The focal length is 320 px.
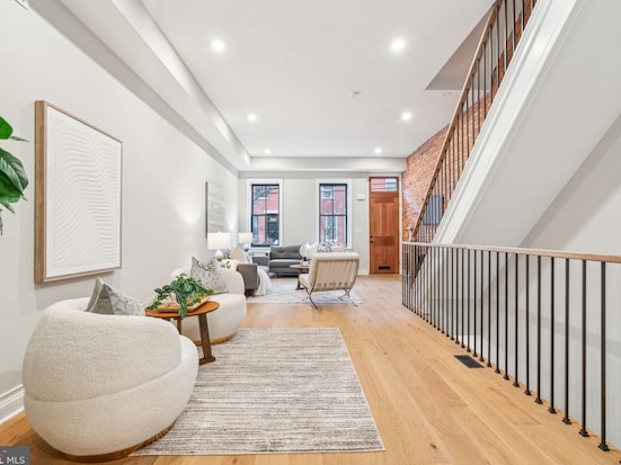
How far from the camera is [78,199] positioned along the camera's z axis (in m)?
2.36

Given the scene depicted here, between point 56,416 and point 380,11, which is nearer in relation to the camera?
point 56,416

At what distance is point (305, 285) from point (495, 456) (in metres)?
3.43

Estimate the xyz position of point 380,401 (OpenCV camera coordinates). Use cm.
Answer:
(44, 106, 201)

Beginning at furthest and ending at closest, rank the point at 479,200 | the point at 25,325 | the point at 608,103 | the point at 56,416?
the point at 479,200 → the point at 608,103 → the point at 25,325 → the point at 56,416

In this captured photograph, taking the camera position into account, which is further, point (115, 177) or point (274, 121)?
point (274, 121)

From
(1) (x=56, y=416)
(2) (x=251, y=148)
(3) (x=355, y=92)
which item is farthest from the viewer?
(2) (x=251, y=148)

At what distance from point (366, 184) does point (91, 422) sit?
7841 millimetres

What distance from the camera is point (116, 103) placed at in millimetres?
2911

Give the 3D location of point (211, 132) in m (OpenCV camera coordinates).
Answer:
(-1.60, -1.62, 5.21)

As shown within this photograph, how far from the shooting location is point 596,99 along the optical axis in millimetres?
2388

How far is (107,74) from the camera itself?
279 cm

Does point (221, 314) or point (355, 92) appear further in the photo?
point (355, 92)

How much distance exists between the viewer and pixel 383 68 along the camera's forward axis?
3.77m

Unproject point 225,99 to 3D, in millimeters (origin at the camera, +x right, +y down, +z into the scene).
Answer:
(-1231, -1940, 4700)

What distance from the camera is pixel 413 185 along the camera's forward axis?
25.5ft

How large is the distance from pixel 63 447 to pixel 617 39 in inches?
151

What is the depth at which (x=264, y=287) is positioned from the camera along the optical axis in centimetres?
561

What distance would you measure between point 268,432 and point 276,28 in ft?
10.8

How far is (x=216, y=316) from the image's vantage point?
295 cm

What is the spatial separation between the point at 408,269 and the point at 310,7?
3626 millimetres

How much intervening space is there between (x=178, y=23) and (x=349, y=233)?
6.34 metres

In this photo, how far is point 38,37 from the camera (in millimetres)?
2069
